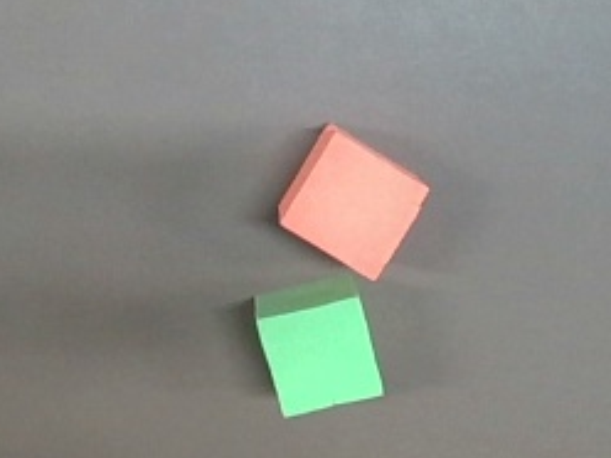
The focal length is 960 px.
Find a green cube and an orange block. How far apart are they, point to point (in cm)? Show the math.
Green cube: at (311, 326), depth ≈ 52.9 cm
Orange block: at (351, 203), depth ≈ 51.5 cm
Offset in the image plane ≈ 7.1 cm
Depth offset = 52.9 − 51.5 = 1.4 cm
Total distance = √(offset in the image plane² + depth offset²) = √(7.1² + 1.4²) = 7.2 cm
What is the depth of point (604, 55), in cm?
54.8
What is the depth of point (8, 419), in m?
0.611
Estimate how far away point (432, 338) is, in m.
0.585
